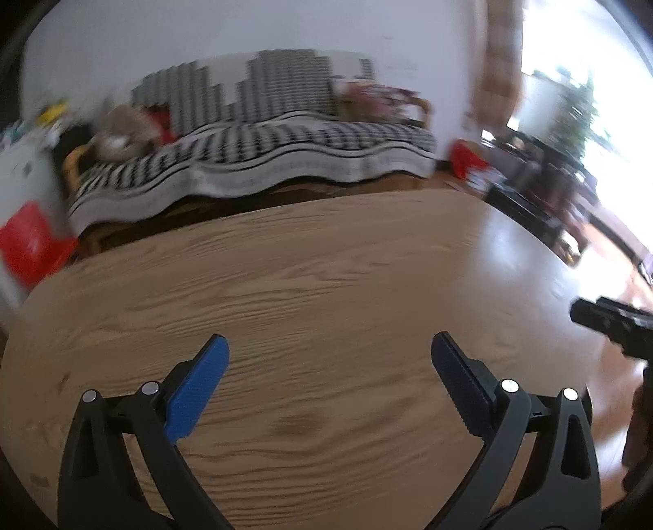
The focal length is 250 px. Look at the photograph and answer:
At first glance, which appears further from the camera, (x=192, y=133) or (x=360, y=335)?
(x=192, y=133)

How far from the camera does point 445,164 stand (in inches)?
80.40

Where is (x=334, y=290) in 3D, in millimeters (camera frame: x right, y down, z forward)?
(8, 31, 307)

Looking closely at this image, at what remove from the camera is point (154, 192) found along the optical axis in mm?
715

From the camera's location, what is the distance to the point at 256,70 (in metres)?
1.02

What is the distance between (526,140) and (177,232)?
304.7 centimetres

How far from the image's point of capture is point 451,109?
1702 mm

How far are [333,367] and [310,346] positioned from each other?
0.03 m

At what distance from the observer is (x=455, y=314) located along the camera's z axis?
27.6 centimetres

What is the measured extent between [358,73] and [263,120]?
25.93 inches

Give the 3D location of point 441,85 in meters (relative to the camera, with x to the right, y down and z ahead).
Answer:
(0.946, -1.490, 1.532)

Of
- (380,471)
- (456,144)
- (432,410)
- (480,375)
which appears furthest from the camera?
(456,144)

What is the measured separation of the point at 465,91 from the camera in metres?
1.61

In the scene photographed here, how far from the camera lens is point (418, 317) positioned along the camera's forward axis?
0.903 feet

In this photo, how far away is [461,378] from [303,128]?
3.361 ft

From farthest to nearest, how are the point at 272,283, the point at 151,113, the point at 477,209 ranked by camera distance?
the point at 151,113 → the point at 477,209 → the point at 272,283

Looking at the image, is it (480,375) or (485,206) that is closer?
(480,375)

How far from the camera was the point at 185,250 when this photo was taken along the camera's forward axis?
1.188ft

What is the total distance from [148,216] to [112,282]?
0.58 m

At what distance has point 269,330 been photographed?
0.26m

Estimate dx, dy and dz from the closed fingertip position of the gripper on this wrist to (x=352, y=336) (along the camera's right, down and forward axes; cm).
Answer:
(2.6, 4.1, 12.6)

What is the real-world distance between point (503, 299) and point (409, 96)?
1.15 metres

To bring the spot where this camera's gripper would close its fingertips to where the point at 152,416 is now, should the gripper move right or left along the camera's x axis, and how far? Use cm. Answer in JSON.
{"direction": "left", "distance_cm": 5.1}

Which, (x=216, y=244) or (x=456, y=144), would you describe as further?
(x=456, y=144)

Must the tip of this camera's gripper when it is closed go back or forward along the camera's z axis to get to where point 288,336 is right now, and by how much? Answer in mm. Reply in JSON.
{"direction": "forward", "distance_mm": 125}

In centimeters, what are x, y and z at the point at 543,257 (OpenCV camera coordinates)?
(43.7, -1.4, 37.1)

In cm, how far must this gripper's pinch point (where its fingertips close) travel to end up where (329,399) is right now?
11.3
